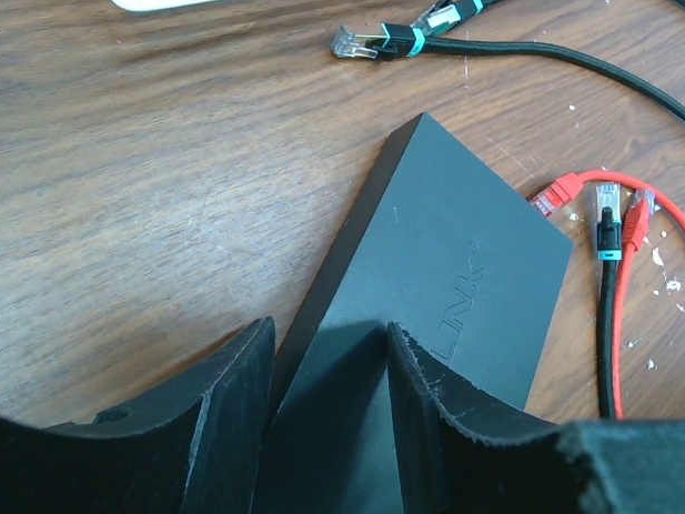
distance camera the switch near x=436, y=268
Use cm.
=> roughly 16.6 cm
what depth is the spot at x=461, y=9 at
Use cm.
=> roughly 19.9 cm
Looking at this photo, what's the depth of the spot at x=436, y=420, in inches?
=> roughly 2.8 in
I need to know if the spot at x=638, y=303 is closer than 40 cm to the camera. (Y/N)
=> Y
